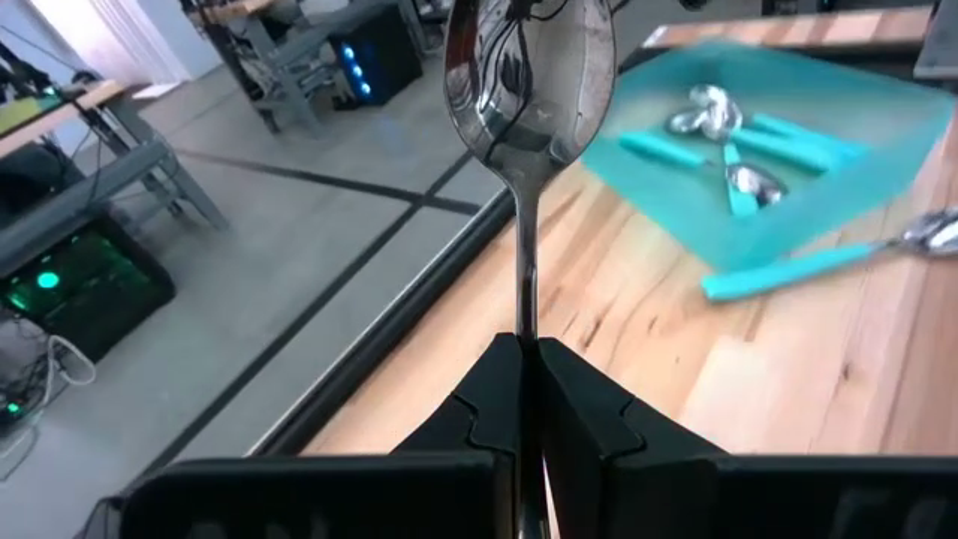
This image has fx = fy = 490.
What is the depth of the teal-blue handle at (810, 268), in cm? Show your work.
Actual span: about 11.4 cm
Edge pixels: (705, 291), (870, 255)
Apparent span = sqrt((870 - 705)^2 + (291 - 255)^2) = 169 px
Distance = focal length * actual span / apparent span = 490 * 11.4 / 169 = 33.1 cm
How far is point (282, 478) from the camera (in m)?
0.035
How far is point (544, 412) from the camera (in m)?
0.091
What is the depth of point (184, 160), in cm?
364.2
